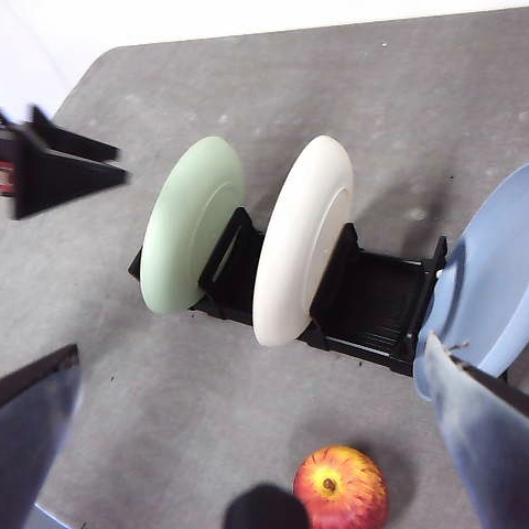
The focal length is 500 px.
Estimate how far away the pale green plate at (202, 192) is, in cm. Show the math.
Actual size ~ 18.5 cm
Edge pixels: (152, 309), (226, 142)
Size in the image = sqrt((226 - 152)**2 + (309 - 142)**2) = 183 px
Distance from the camera = focal length * actual size / size in the image = 500 * 18.5 / 183 = 50.5 cm
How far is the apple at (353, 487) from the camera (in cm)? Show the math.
Actual size ~ 7.2 cm
Edge pixels: (293, 487), (386, 487)
Size in the image = 386 - 293 = 93 px
Distance from the camera = focal length * actual size / size in the image = 500 * 7.2 / 93 = 38.7 cm
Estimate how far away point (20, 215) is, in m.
0.36
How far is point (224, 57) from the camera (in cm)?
87.3
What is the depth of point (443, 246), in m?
0.46
